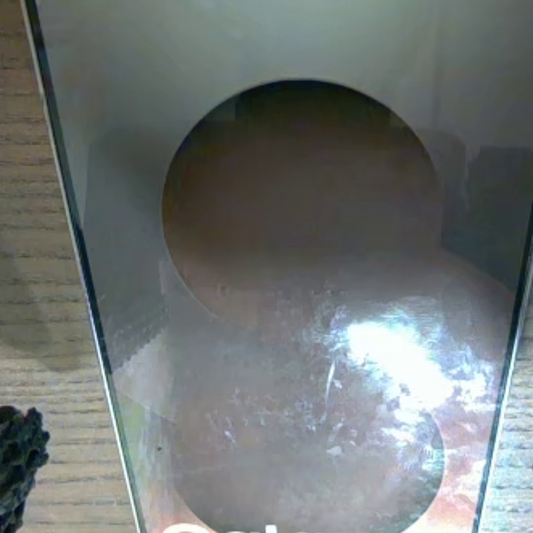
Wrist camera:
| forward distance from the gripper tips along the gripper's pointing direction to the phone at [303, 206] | 1.6 cm |
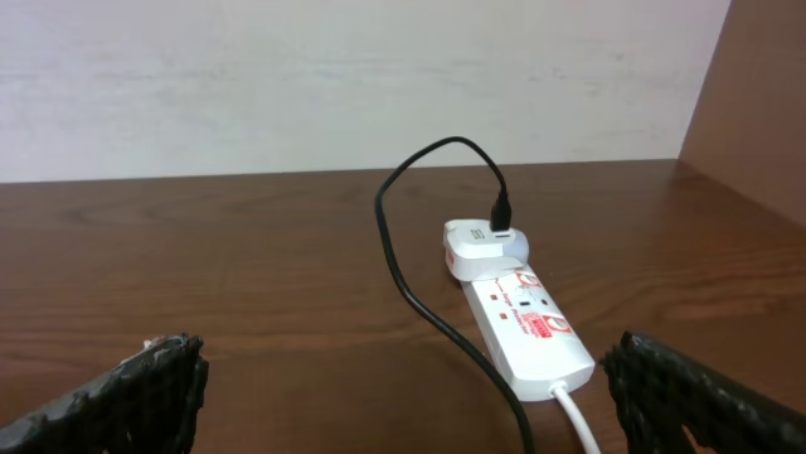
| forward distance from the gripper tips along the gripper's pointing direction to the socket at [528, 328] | 16.8 cm |
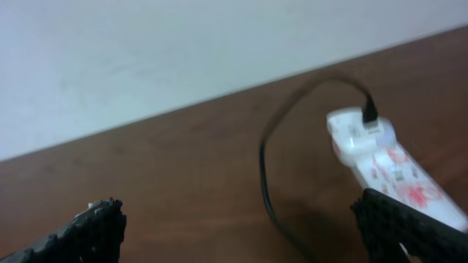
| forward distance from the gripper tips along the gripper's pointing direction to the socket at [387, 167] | 16.6 cm |
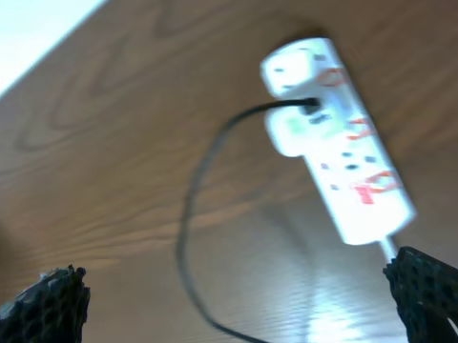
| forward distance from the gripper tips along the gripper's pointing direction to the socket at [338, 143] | 20.5 cm |
